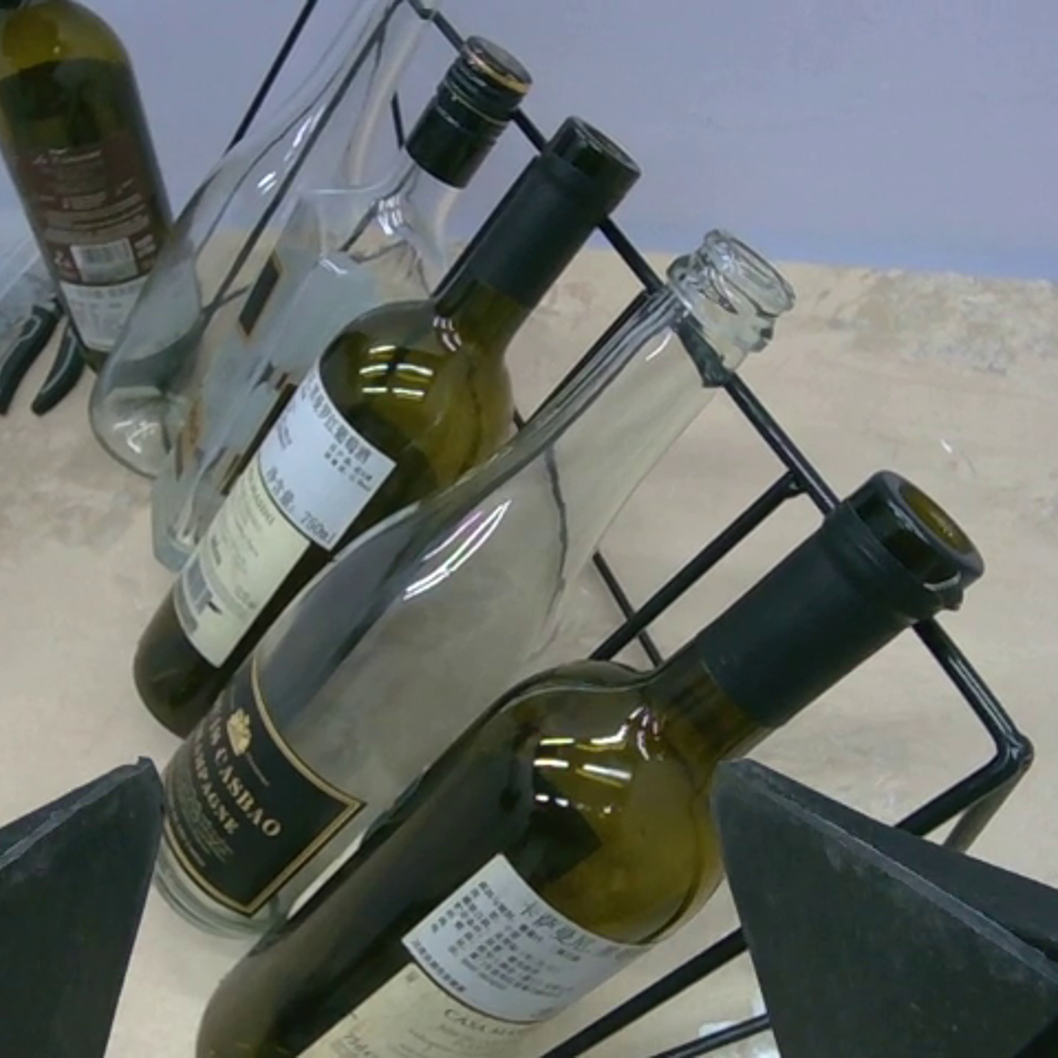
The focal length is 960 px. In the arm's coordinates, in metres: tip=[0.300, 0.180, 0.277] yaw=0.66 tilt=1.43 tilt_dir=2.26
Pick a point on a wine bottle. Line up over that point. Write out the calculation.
Wine bottle: at (534, 865)
Spot straight below the gripper: (514, 984)
Error right in the image ≈ 0.008 m
Error up in the image ≈ 0.018 m
Image right, in the arm's axes = (cos(yaw), sin(yaw)) = (cos(0.66), sin(0.66)) = (0.790, 0.613)
Image up, in the arm's axes = (-sin(yaw), cos(yaw)) = (-0.613, 0.790)
Move = error right × image right + error up × image up = 0.008 × (0.790, 0.613) + 0.018 × (-0.613, 0.790) = (-0.005, 0.019) m
Target = tip + move = (0.300, 0.180) + (-0.005, 0.019) = (0.295, 0.199) m
Length of the move = √((-0.005)² + 0.019²) = 0.01965 m
Lined up before the move (within 0.02 m)? 0.01965 < 0.02, so yes
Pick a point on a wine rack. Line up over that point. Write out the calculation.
Wine rack: at (962, 805)
Spot straight below the gripper: (514, 984)
Error right in the image ≈ 0.098 m
Error up in the image ≈ 0.016 m
Image right, in the arm's axes = (cos(yaw), sin(yaw)) = (cos(0.66), sin(0.66)) = (0.790, 0.613)
Image up, in the arm's axes = (-sin(yaw), cos(yaw)) = (-0.613, 0.790)
Move = error right × image right + error up × image up = 0.098 × (0.790, 0.613) + 0.016 × (-0.613, 0.790) = (0.068, 0.073) m
Target = tip + move = (0.300, 0.180) + (0.068, 0.073) = (0.368, 0.253) m
Length of the move = √(0.068² + 0.073²) = 0.100 m
Lined up before the move (within 0.02 m)? 0.100 ≥ 0.02, so no
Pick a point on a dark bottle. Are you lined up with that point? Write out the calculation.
Dark bottle: at (54, 76)
Spot straight below the gripper: (514, 984)
Error right in the image ≈ -0.171 m
Error up in the image ≈ 0.350 m
Image right, in the arm's axes = (cos(yaw), sin(yaw)) = (cos(0.66), sin(0.66)) = (0.790, 0.613)
Image up, in the arm's axes = (-sin(yaw), cos(yaw)) = (-0.613, 0.790)
Move = error right × image right + error up × image up = -0.171 × (0.790, 0.613) + 0.350 × (-0.613, 0.790) = (-0.350, 0.172) m
Target = tip + move = (0.300, 0.180) + (-0.350, 0.172) = (-0.050, 0.352) m
Length of the move = √((-0.350)² + 0.172²) = 0.390 m
Lined up (within 0.02 m)? 0.390 ≥ 0.02, so no
